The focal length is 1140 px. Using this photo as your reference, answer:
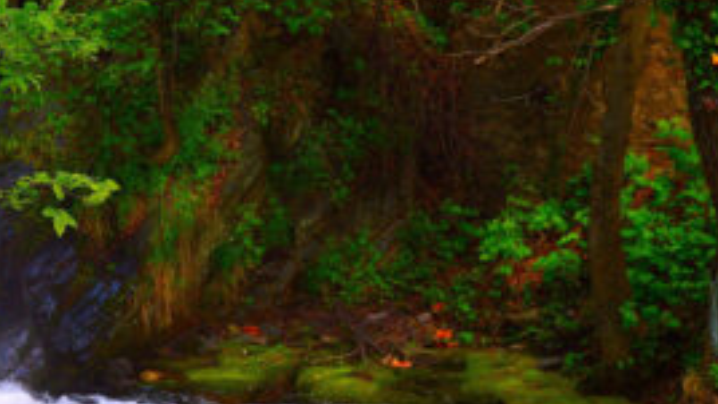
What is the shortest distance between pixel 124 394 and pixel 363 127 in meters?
3.98

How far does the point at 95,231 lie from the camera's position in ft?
34.1

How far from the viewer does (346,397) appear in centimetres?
959

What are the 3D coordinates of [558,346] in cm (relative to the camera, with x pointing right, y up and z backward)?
(170, -124, -1013)

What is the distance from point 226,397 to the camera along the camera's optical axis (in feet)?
31.4

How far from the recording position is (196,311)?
10.9 m

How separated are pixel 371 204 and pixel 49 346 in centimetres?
375

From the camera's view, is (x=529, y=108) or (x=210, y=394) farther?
(x=529, y=108)

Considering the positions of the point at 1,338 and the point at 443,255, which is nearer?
the point at 1,338

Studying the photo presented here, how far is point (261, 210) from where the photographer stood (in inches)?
456

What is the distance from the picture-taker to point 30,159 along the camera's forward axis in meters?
10.1

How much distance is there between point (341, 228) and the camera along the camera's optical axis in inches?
470

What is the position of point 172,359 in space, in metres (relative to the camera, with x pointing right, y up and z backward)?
(-1.69, -1.44, -10.30)

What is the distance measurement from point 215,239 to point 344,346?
5.38 ft

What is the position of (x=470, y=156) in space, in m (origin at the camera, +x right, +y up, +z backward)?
(1.15, 0.48, -12.19)

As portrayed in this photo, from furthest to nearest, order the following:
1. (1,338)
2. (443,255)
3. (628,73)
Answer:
(443,255) → (1,338) → (628,73)

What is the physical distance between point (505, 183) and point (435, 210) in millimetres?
769

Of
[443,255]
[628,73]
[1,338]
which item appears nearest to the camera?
[628,73]

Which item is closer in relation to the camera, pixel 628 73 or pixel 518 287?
pixel 628 73

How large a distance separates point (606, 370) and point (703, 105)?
241cm

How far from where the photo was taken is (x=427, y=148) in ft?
39.9

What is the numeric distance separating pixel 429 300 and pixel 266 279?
5.35 ft

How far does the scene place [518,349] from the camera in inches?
410
